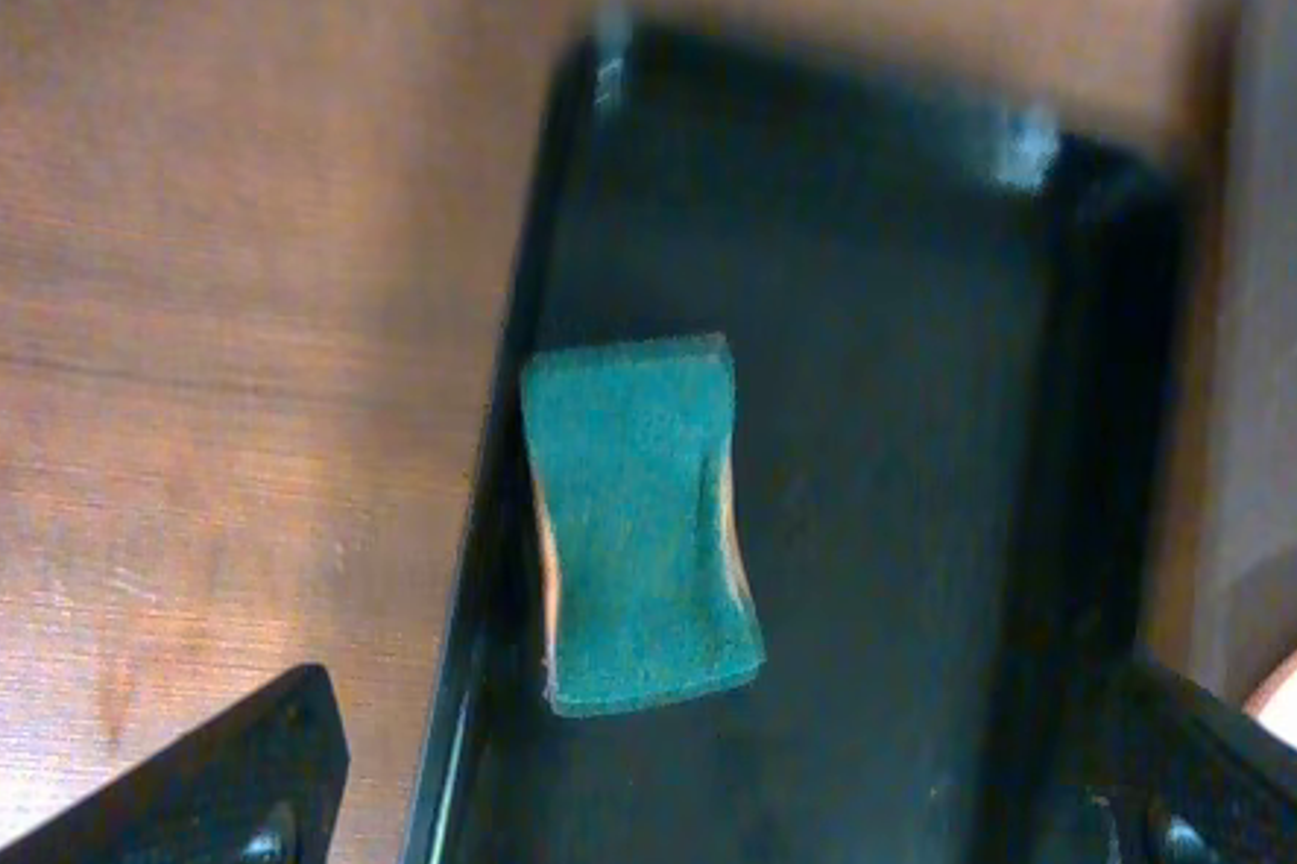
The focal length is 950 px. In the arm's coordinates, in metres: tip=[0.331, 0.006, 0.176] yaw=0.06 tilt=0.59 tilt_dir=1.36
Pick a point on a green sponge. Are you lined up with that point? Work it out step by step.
Green sponge: at (639, 522)
Where the gripper would land: (620, 565)
Offset right in the picture ~ 0.005 m
Offset up in the picture ~ 0.011 m
Picture right, in the arm's axes = (cos(yaw), sin(yaw)) = (cos(0.06), sin(0.06)) = (0.998, 0.060)
Picture up, in the arm's axes = (-sin(yaw), cos(yaw)) = (-0.060, 0.998)
Move = offset right * picture right + offset up * picture up = 0.005 * (0.998, 0.060) + 0.011 * (-0.060, 0.998) = (0.004, 0.011) m
Goal = tip + move = (0.331, 0.006) + (0.004, 0.011) = (0.335, 0.017) m
Length of the move = sqrt(0.004**2 + 0.011**2) = 0.012 m
Lined up (within 0.02 m)? 0.012 < 0.02, so yes
